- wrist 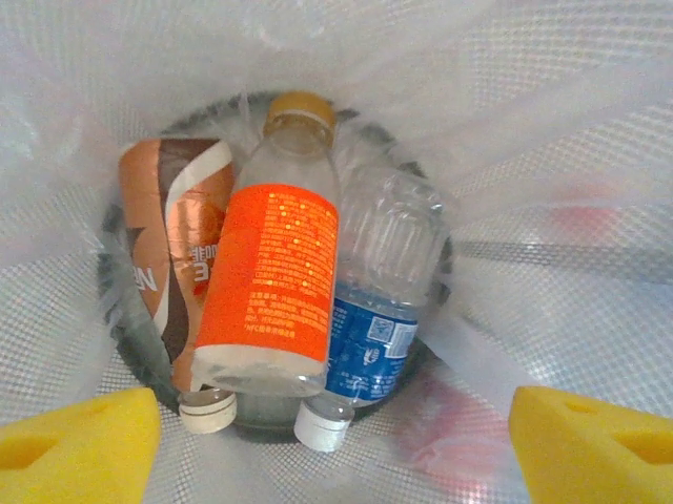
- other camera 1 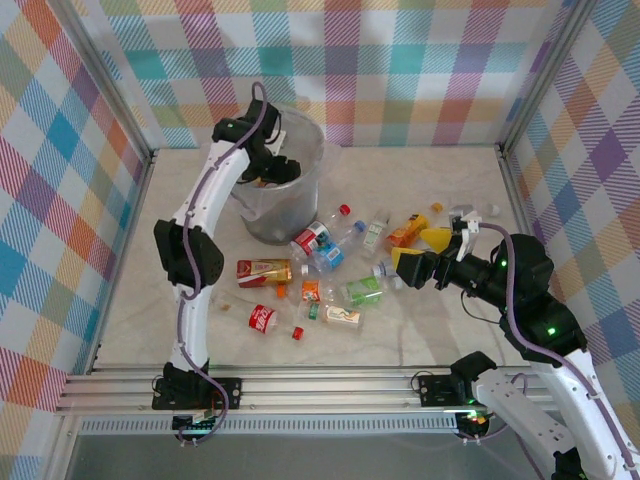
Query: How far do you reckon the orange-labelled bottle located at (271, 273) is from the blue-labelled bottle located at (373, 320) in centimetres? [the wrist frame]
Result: Approximately 6.8 cm.
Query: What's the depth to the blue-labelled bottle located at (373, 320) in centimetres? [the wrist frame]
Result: 21.3 cm.
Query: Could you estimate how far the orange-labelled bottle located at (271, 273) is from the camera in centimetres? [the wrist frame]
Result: Estimated at 17.2 cm.
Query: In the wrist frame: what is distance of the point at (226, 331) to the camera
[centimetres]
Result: It's roughly 16.3 cm from the lens.
